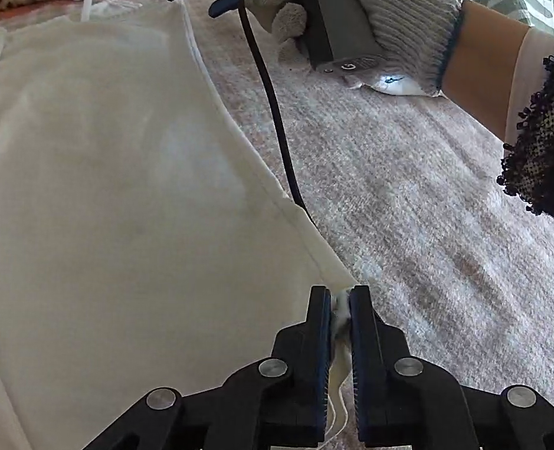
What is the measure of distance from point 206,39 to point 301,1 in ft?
0.485

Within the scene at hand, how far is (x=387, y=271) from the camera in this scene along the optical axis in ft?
0.624

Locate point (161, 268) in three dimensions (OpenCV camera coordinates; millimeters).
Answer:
(-53, 20, 161)

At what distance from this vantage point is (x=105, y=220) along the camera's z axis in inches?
6.63

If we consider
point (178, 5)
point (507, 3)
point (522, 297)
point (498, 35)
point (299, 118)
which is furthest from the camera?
point (507, 3)

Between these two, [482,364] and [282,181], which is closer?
[482,364]

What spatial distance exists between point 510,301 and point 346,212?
0.393 ft

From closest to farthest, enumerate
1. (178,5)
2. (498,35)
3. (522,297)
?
(498,35), (522,297), (178,5)

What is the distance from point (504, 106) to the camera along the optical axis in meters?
0.141

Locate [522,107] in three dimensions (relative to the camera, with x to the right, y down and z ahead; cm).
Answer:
(11.0, -5.3, 13.1)

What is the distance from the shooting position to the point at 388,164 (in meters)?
0.246

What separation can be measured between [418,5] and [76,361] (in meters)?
0.231

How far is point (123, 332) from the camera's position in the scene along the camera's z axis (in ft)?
0.452

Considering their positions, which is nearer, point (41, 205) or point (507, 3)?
point (41, 205)

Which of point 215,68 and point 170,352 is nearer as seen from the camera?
point 170,352

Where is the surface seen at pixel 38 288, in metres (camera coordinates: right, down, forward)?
(-0.110, 0.030, 0.138)

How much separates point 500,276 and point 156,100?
0.852 feet

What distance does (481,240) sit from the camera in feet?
0.719

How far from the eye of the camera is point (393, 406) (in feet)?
0.220

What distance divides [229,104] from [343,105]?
0.095 metres

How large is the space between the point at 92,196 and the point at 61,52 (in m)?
0.176

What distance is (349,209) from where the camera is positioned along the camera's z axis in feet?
0.695

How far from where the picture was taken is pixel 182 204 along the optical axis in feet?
0.606
